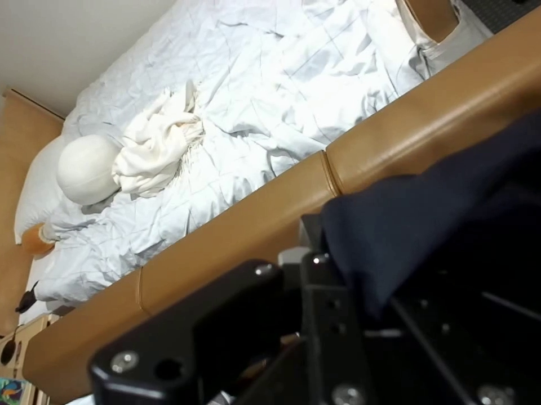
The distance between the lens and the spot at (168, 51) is 2.09 meters.
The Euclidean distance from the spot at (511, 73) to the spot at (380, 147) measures 0.25 meters.
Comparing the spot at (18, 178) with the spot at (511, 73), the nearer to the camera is the spot at (511, 73).
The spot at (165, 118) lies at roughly 1.61 meters from the camera.
